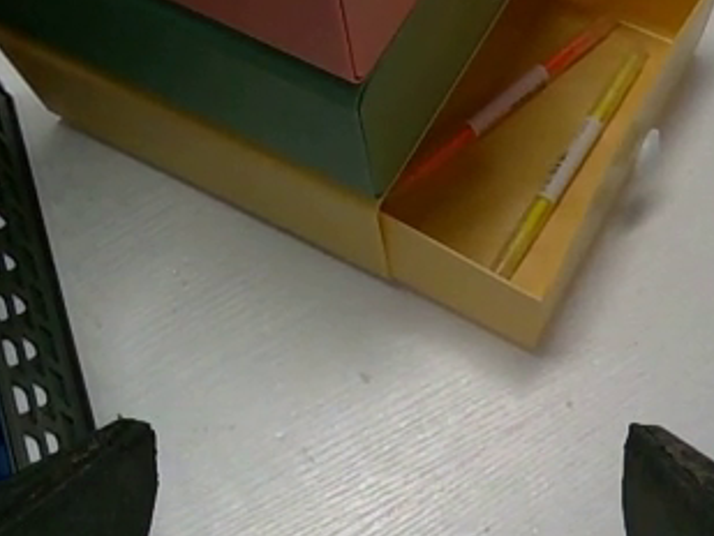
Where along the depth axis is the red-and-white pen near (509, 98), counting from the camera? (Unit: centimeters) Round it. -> Around 44 centimeters
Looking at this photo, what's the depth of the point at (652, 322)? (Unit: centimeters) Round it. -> Around 39 centimeters
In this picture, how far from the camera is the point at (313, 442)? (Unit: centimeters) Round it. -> Around 39 centimeters
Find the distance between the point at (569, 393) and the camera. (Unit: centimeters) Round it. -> Around 39 centimeters
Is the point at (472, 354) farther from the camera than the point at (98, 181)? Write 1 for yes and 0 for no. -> 0
